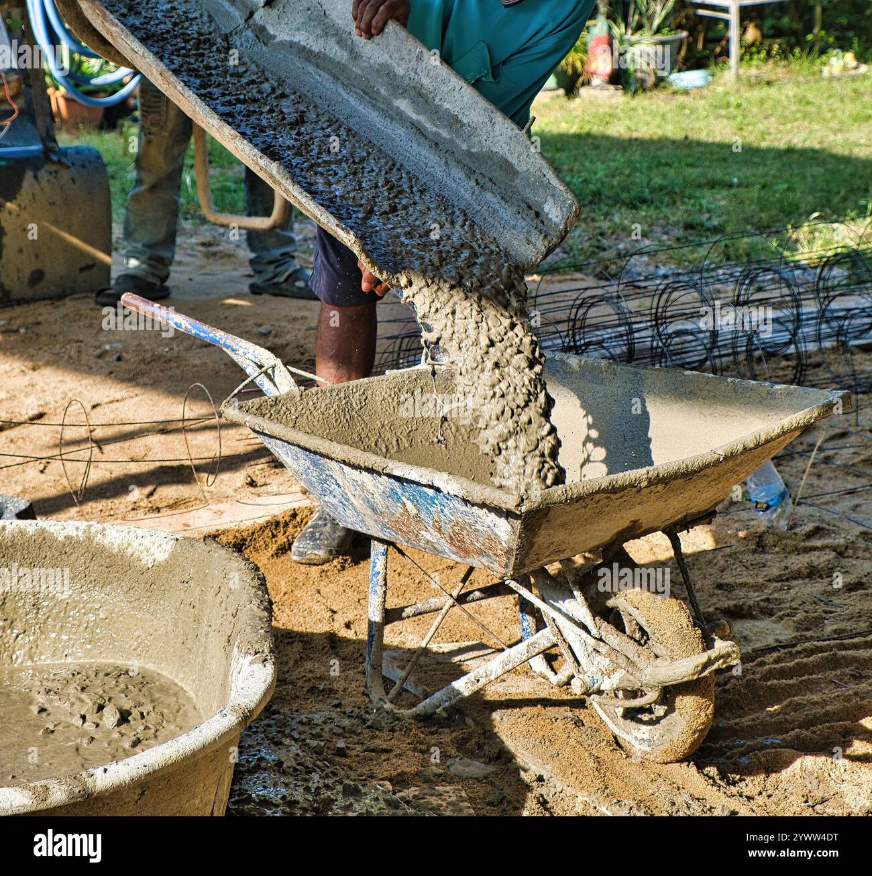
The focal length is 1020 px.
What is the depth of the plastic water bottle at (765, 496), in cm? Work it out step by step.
Endpoints: (755, 471), (786, 529)
Real span ~ 22.8 cm
Apparent span = sqrt((786 - 755)**2 + (529 - 471)**2) = 66 px
Depth = focal length * real span / apparent span = 1020 * 22.8 / 66 = 352.4 cm
